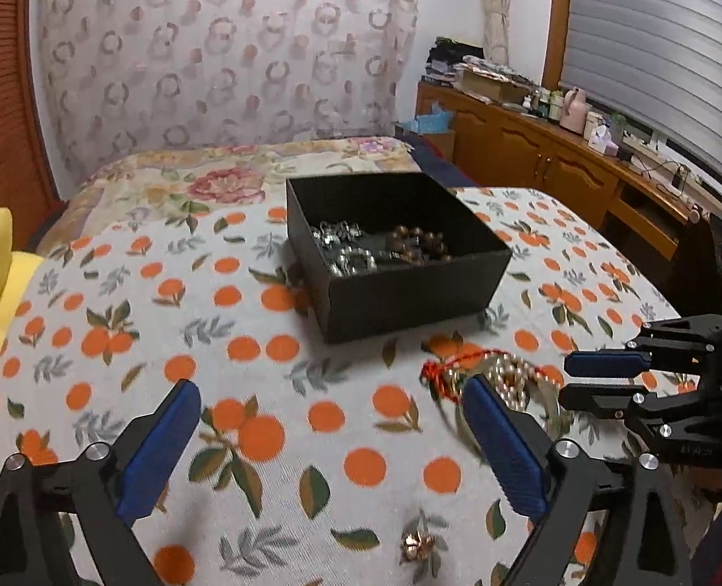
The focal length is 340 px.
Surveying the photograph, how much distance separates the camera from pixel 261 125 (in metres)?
1.798

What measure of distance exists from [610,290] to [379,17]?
2100 mm

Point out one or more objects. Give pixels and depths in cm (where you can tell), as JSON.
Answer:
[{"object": "red cord", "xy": [439, 380]}, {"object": "orange-print cloth", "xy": [169, 309], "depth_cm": 21.1}, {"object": "black box", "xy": [404, 293], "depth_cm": 19.4}, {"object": "small gold trinket", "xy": [418, 549], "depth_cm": 12.2}]

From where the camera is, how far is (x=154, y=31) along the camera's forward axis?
1.134 metres

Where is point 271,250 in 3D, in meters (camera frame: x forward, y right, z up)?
(0.273, -0.075, 0.036)

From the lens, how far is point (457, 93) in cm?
170.7

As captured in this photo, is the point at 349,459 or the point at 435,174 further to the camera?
the point at 435,174

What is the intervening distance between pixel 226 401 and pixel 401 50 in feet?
7.522

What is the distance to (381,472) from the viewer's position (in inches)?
5.94

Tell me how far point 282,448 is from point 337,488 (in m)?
0.035

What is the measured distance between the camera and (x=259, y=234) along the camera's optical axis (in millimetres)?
289

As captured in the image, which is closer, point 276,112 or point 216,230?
point 216,230

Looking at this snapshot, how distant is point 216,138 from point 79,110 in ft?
2.992

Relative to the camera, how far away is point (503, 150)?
1519mm

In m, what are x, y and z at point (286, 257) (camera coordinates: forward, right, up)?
(0.268, -0.060, 0.029)

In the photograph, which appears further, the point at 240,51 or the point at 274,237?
the point at 240,51

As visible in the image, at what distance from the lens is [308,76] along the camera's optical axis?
5.580 feet

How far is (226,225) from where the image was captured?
295 millimetres
